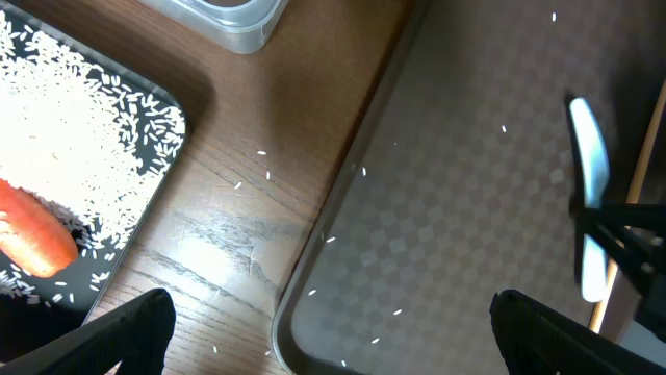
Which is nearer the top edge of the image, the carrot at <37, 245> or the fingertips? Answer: The carrot at <37, 245>
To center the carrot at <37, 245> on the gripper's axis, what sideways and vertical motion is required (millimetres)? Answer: 182 millimetres to the left, 50 millimetres down
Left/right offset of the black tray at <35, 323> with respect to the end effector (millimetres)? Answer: 203 millimetres to the left
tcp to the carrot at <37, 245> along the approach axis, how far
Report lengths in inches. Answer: About 3.9 inches
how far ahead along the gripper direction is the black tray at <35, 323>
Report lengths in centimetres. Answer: About 9.2 centimetres
